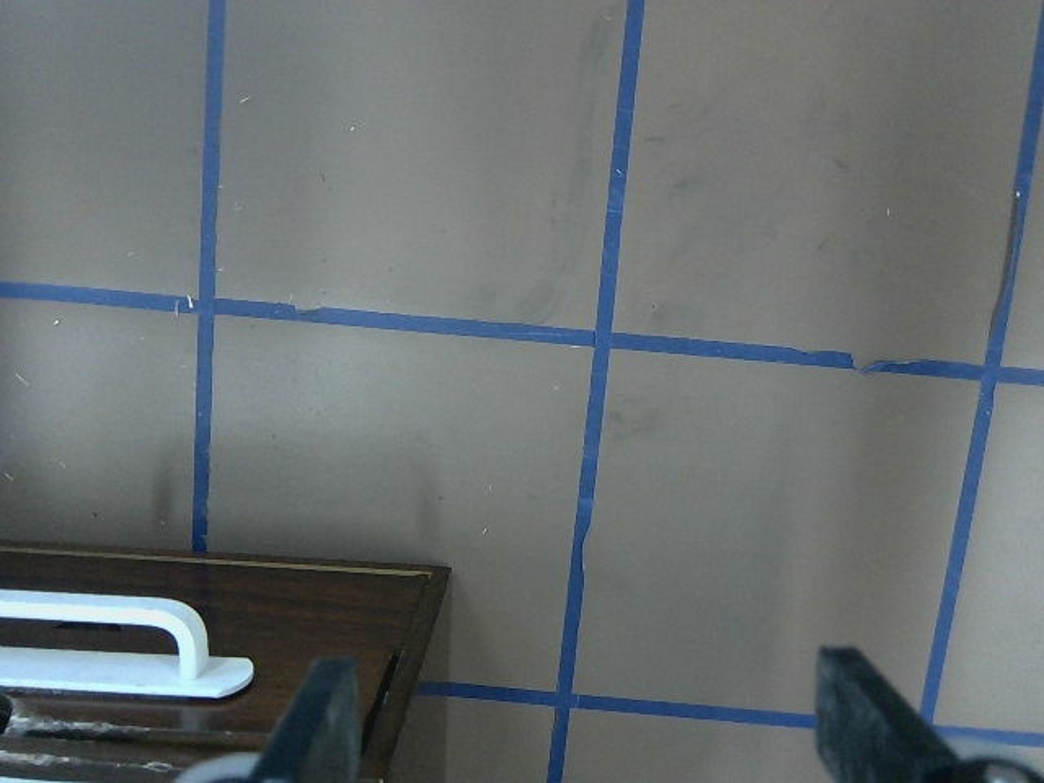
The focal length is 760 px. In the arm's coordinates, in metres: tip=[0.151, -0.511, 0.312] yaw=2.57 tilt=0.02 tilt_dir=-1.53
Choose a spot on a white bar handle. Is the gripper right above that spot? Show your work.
White bar handle: pixel (172, 615)
Going straight down, the gripper lands at: (556, 444)
Offset right in the picture ≈ -0.182 m
Offset up in the picture ≈ -0.057 m
Picture right, in the arm's axes = (cos(yaw), sin(yaw)) = (cos(2.57), sin(2.57)) = (-0.841, 0.541)
Picture up, in the arm's axes = (-sin(yaw), cos(yaw)) = (-0.541, -0.841)
Move = offset right * picture right + offset up * picture up = -0.182 * (-0.841, 0.541) + (-0.057) * (-0.541, -0.841) = (0.184, -0.051) m
Goal = tip + move = (0.151, -0.511) + (0.184, -0.051) = (0.335, -0.562) m
Distance to move = sqrt(0.184^2 + (-0.051)^2) = 0.191 m
Lined up (within 0.02 m)? 0.191 >= 0.02, so no
